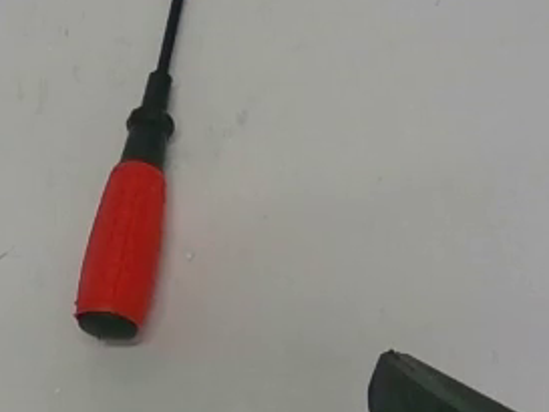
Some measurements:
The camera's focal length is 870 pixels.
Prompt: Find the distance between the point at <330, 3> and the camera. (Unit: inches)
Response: The camera is 12.8 in from the point at <330, 3>.

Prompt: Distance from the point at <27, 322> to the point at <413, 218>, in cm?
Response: Somewhere around 12.6 cm.

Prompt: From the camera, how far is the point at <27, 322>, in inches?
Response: Approximately 10.7 in.

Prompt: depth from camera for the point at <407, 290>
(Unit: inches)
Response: Depth: 10.5 in.

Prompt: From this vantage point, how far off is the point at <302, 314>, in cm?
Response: Roughly 26.6 cm.

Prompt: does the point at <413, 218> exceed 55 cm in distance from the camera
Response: No.

